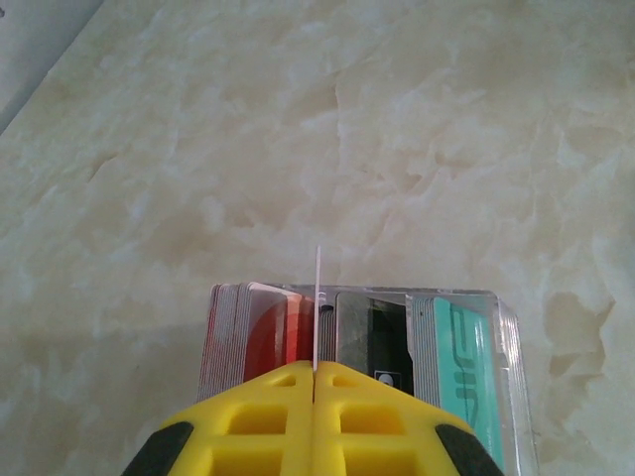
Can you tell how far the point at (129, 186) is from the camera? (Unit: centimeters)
Roughly 26.9 cm from the viewpoint.
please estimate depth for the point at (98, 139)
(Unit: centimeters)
29.2 cm.
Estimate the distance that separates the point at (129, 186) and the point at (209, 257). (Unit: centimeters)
Around 8.7 cm.
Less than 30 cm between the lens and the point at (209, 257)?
Yes
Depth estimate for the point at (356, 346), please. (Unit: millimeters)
Roughly 145 mm.
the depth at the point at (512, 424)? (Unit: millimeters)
Depth: 167 mm.
